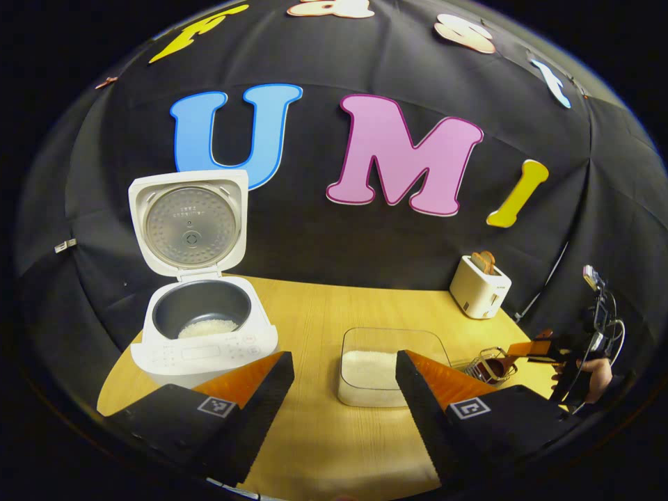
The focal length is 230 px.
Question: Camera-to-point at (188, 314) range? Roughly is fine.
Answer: 41 cm.

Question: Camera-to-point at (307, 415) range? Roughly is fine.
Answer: 30 cm.

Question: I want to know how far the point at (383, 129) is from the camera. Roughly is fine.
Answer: 41 cm.

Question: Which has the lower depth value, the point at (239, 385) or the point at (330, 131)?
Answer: The point at (239, 385).

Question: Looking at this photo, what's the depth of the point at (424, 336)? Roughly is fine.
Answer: 40 cm.

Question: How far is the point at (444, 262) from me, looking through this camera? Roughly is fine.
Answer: 67 cm.

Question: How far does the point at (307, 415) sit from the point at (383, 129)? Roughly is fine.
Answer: 66 cm.

